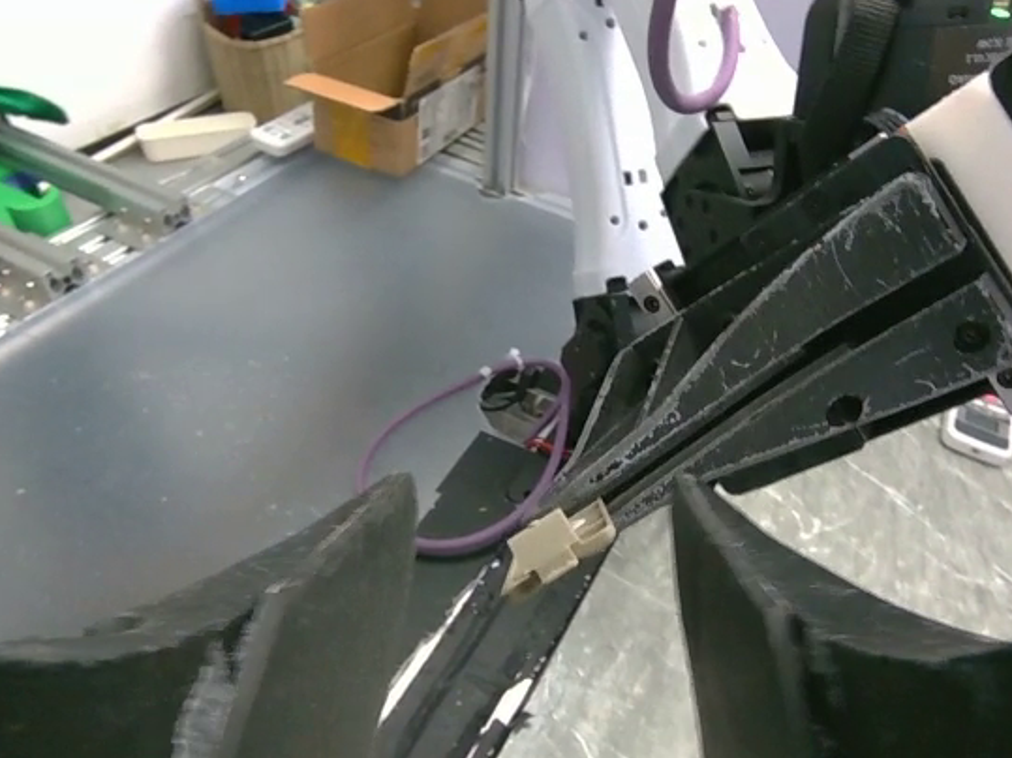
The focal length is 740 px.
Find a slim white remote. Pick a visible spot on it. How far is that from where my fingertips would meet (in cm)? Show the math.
Where the fingertips would meet: at (541, 493), depth ~ 14.9 cm
Slim white remote: at (284, 134), depth ~ 80.3 cm
Forward = object depth - fingertip depth = 80.3 - 14.9 = 65.4 cm
Right of the fingertips ~ -30.4 cm
Down from the fingertips ~ -31.0 cm
Total distance = sqrt(forward**2 + right**2 + down**2) = sqrt(65.4**2 + (-30.4)**2 + (-31.0)**2) = 78.5 cm
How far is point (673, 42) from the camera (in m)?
0.329
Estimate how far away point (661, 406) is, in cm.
18.0
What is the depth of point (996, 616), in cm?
50.3
